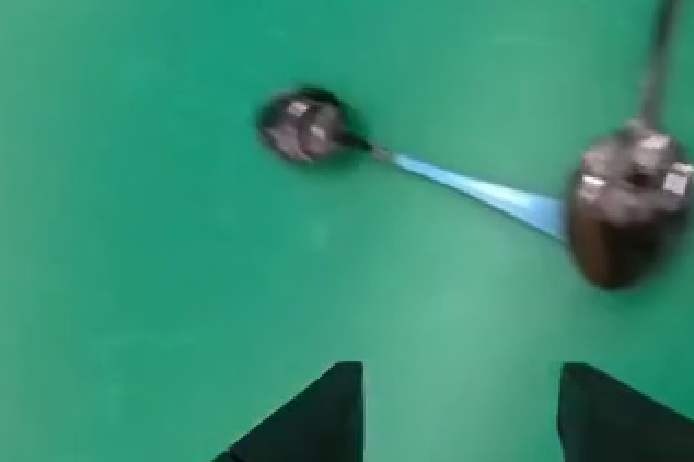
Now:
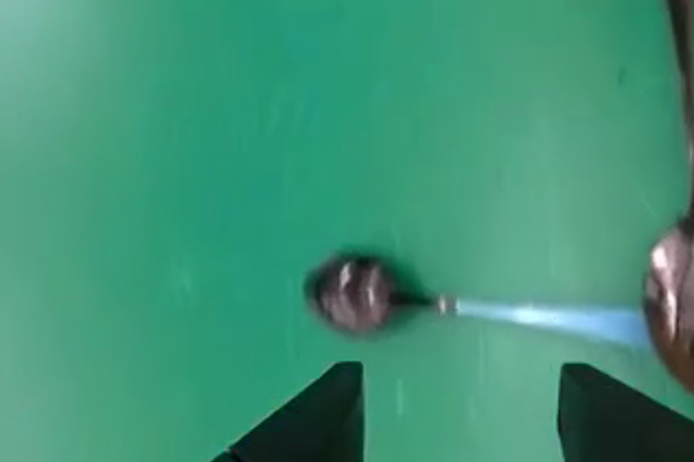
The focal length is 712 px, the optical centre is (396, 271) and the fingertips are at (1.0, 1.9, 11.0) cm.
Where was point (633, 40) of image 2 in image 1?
out of view
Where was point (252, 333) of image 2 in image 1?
[193, 142]
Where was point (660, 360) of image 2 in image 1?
[568, 246]
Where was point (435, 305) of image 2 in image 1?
[376, 150]
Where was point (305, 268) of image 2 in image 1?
[259, 93]
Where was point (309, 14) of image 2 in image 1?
out of view
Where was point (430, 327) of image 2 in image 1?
[367, 168]
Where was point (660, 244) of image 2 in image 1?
[595, 148]
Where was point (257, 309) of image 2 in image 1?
[204, 123]
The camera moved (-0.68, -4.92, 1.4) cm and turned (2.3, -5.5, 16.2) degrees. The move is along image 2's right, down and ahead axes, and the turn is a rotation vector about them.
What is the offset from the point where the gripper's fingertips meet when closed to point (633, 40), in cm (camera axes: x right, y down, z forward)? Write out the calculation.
Same point in image 1: out of view, so can't triangulate
Depth ≈ 25.8 cm
Right of the camera = (x - centre x) × depth / focal length = (633 - 396) × 25.8 / 712 = 8.6 cm
Down from the camera = (y - centre y) × depth / focal length = (40 - 271) × 25.8 / 712 = -8.4 cm
From the fingertips = (right, down, depth) - fingertips = (8.6, -8.4, 25.8) - (1.0, 1.9, 11.0) = (7.6, -10.3, 14.8) cm
Would closing now pinch that exact spot? no
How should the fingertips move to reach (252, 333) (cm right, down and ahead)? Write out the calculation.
Same point in image 1: (193, 142)
Lens distortion: small
Without the rotation = (193, 142) rotated by (-2.3, 5.5, -16.2) degrees = (242, 224)
Parallax in y = 224 - 333 = -109 px
Pixels from centre = 224 - 271 = -47 px
Depth = (focal length × move down - pixels from centre × move ahead) / parallax = (712 × (-4.92) - (-47) × 1.4) / (-109) = (-3503.04 - (-65.8)) / (-109) = -3437.24 / (-109) = 31.5 cm
Right of the camera = (x - centre x) × depth / focal length = (252 - 396) × 31.5 / 712 = -6.4 cm
Down from the camera = (y - centre y) × depth / focal length = (333 - 271) × 31.5 / 712 = 2.7 cm
From the fingertips = (right, down, depth) - fingertips = (-6.4, 2.7, 31.5) - (1.0, 1.9, 11.0) = (-7.4, 0.8, 20.5) cm
Would closing now pinch that exact spot? no
